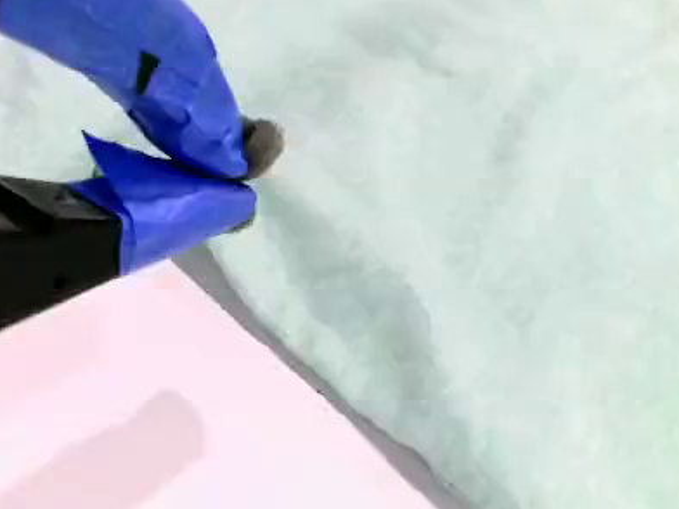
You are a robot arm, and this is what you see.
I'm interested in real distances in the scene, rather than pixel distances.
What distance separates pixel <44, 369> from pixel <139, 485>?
3.0 cm.
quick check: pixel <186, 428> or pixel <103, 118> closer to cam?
Pixel <186, 428>.
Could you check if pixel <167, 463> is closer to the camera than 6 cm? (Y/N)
N.
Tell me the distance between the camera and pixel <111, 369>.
12.0 cm.
